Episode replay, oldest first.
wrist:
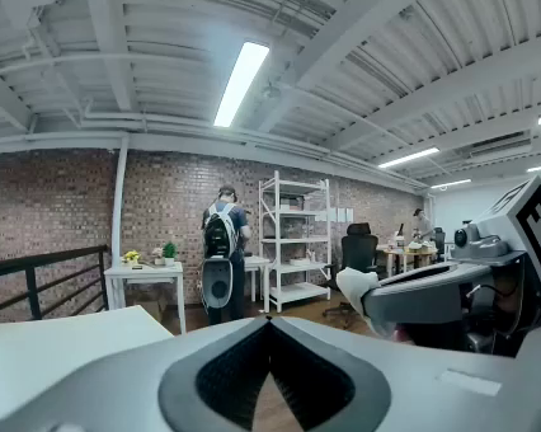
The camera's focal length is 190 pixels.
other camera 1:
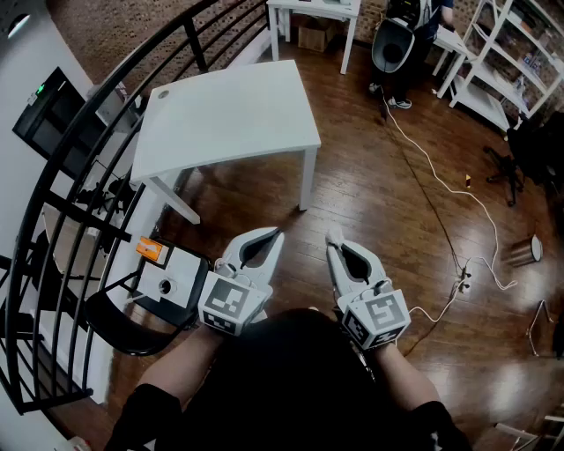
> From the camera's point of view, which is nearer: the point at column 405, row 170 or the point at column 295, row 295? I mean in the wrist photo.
point at column 295, row 295
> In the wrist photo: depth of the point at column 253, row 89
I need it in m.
2.37
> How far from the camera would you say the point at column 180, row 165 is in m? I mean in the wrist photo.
2.75
